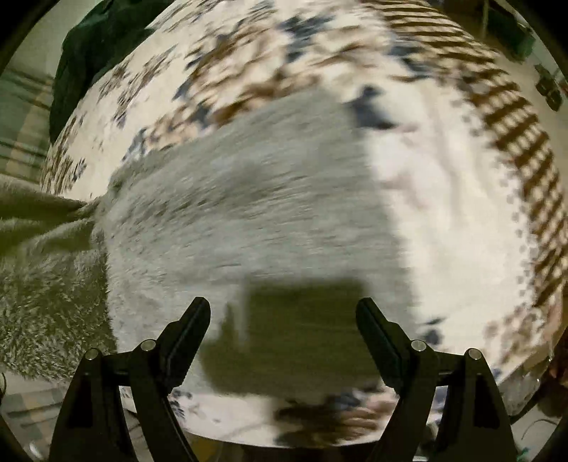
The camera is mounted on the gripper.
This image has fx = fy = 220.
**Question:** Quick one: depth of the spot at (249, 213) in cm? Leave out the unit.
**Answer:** 20.9

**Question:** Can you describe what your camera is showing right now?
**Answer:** A piece of grey fabric is spread on a floral-patterned cover, with two black gripper fingers in the foreground.

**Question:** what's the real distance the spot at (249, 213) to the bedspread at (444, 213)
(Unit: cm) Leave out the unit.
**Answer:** 19.4

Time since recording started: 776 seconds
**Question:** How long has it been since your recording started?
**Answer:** It has been 776 seconds since the recording started.

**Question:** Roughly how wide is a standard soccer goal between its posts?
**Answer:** About 7.3 metres

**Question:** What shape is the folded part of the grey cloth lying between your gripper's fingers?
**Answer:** It is roughly rectangular.

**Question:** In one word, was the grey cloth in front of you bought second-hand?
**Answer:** Unknown

